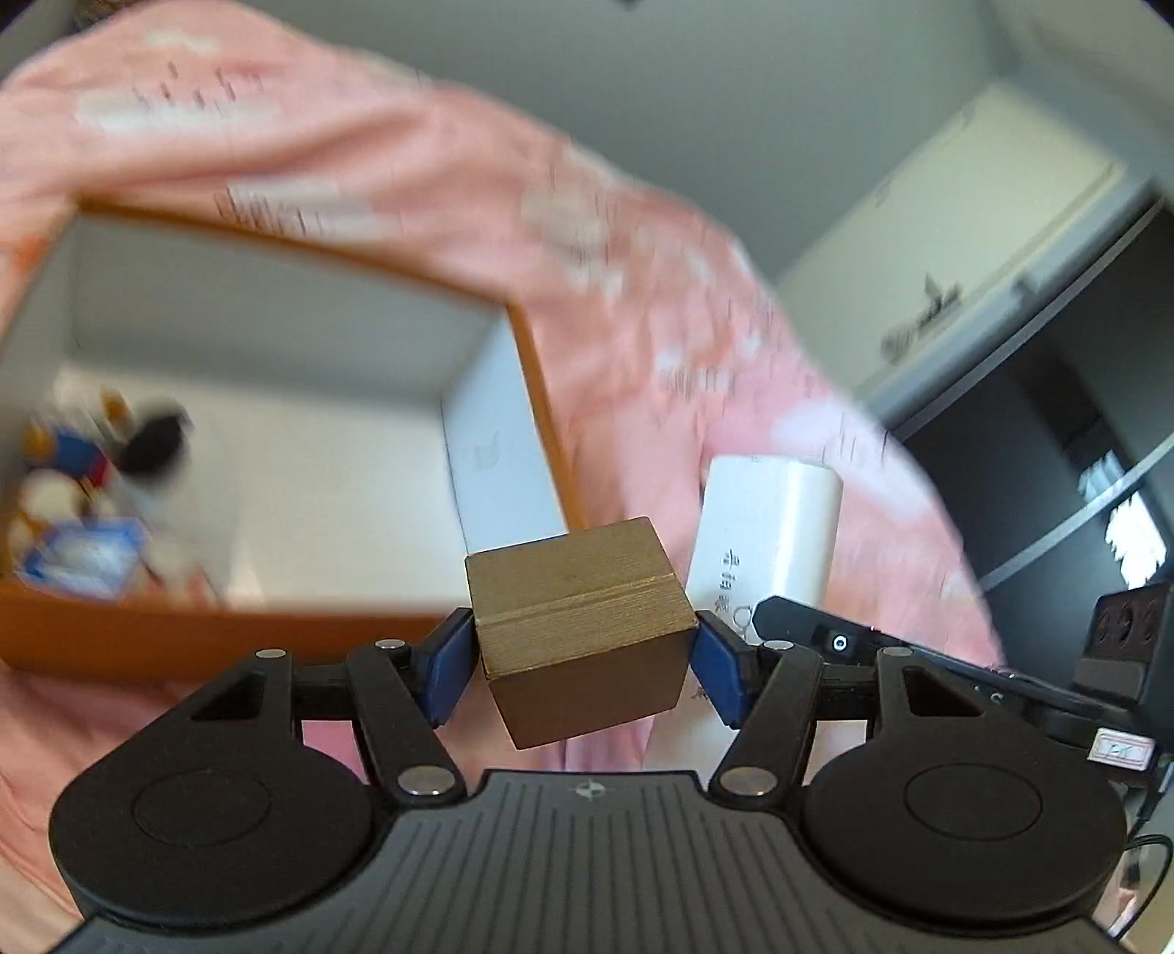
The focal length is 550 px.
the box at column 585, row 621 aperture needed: 5cm.
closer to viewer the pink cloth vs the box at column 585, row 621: The box.
